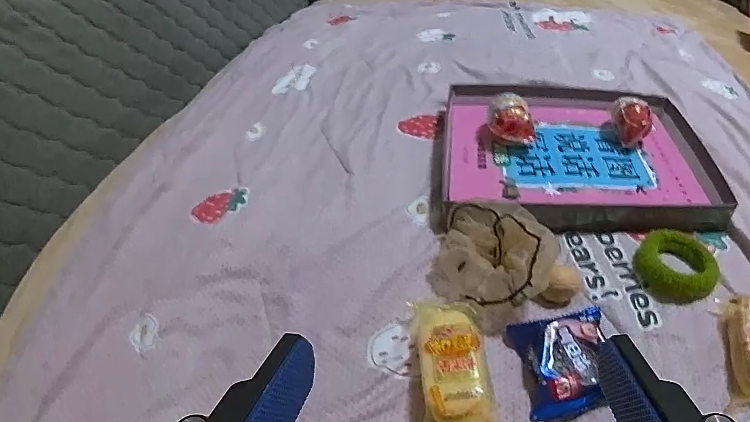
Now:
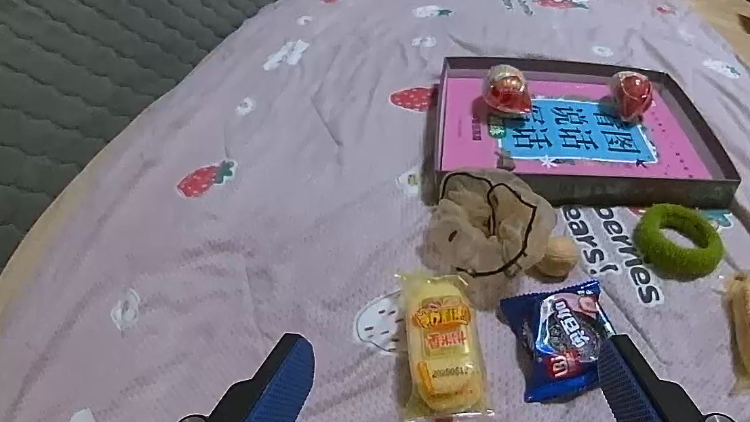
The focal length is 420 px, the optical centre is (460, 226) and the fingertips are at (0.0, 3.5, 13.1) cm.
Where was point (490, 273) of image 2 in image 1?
[497, 301]
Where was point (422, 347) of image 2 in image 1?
[434, 372]
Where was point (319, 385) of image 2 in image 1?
[336, 406]
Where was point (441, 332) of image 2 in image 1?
[452, 358]
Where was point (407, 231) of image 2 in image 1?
[417, 260]
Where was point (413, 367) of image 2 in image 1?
[426, 390]
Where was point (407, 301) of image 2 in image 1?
[419, 328]
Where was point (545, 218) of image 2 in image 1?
[549, 248]
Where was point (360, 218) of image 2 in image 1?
[371, 247]
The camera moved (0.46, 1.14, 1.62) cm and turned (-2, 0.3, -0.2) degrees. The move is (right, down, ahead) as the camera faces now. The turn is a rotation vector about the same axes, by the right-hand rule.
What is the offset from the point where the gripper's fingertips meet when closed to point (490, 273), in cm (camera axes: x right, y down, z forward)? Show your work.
In image 1: (497, 301)
Lens distortion: too large to triangulate
Depth ≈ 27.2 cm
Right of the camera = (x - centre x) * depth / focal length = (490 - 460) * 27.2 / 420 = 1.9 cm
Down from the camera = (y - centre y) * depth / focal length = (273 - 226) * 27.2 / 420 = 3.0 cm
Offset = (right, down, depth) - fingertips = (1.9, 3.0, 27.2) - (0.0, 3.5, 13.1) = (1.9, -0.5, 14.1) cm
Is that point where the fingertips would close? no
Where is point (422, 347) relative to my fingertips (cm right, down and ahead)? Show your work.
In image 1: (434, 372)
Lens distortion: small
Without the rotation = (434, 372) rotated by (2, -0.3, 0.2) degrees = (432, 356)
Disparity in x = 432 - 422 = 10 px
Pixels from centre = 432 - 460 = -28 px
Depth = (focal length * move right - pixels from centre * move ahead) / disparity = (420 * 0.46 - (-28) * 1.62) / 10 = (193.2 - (-45.36)) / 10 = 238.56 / 10 = 23.9 cm
Right of the camera ≈ -2.2 cm
Down from the camera ≈ 7.1 cm
Offset = (right, down, depth) - fingertips = (-2.2, 7.1, 23.9) - (0.0, 3.5, 13.1) = (-2.2, 3.6, 10.8) cm
Is that point where the fingertips would close? no
